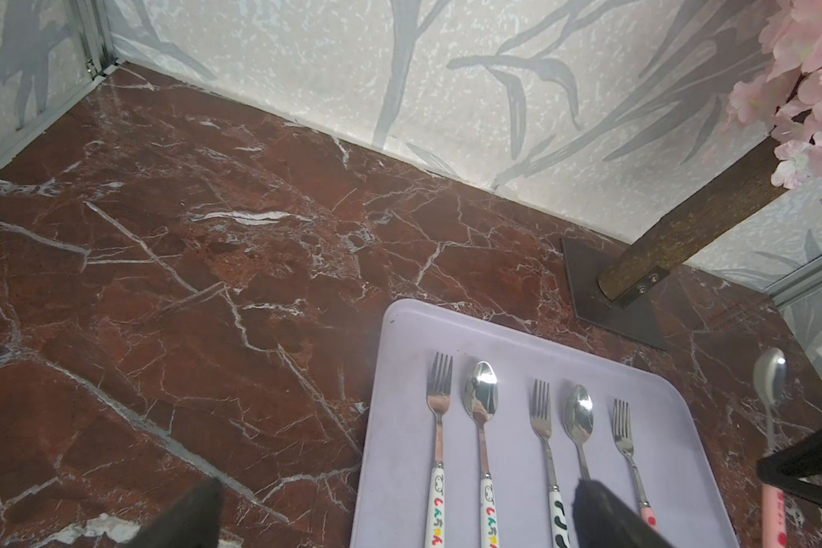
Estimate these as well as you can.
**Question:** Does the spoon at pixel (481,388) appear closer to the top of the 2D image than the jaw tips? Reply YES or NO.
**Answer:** YES

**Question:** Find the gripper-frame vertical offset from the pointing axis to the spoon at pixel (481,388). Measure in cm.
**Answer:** 15.7 centimeters down

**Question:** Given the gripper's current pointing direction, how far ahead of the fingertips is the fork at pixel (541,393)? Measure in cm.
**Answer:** 24.9 centimeters

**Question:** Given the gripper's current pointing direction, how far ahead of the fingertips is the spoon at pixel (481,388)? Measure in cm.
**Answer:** 22.0 centimeters

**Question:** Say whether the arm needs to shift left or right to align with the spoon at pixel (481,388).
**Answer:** right

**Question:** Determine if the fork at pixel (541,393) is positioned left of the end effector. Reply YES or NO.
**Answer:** NO

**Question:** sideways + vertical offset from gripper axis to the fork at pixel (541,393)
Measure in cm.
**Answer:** 15.6 centimeters right and 18.9 centimeters down

